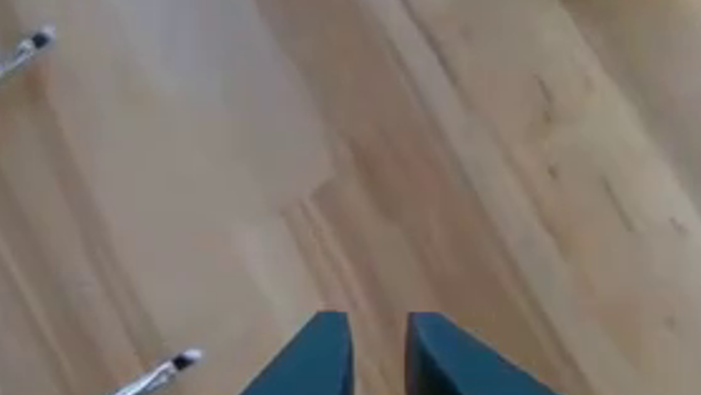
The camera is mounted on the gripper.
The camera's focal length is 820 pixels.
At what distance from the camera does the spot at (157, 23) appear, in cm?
27.8

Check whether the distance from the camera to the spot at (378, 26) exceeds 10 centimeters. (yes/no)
yes

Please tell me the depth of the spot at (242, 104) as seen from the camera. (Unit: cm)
27.1

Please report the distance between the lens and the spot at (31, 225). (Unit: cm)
26.2

